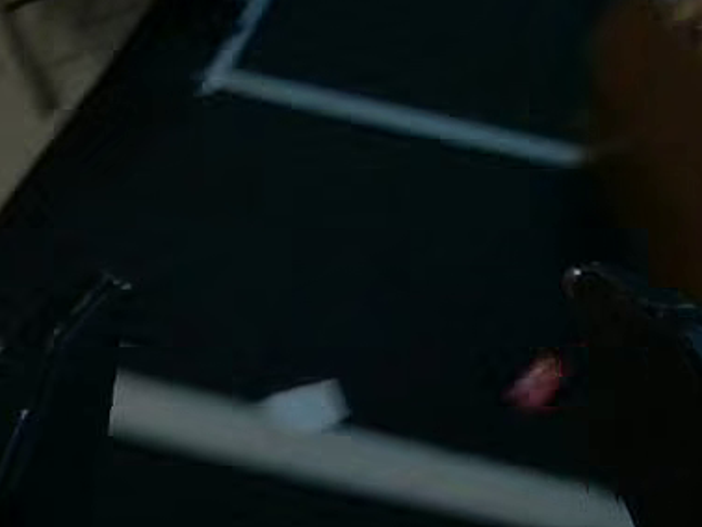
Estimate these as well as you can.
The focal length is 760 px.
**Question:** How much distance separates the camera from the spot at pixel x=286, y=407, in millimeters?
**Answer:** 928

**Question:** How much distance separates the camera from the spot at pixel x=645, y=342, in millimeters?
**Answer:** 90

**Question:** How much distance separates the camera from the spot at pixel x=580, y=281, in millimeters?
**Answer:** 114

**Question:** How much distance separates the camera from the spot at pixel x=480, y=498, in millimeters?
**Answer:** 889

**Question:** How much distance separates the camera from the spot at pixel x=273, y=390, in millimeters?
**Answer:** 940

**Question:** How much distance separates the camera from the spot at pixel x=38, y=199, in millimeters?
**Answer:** 1093

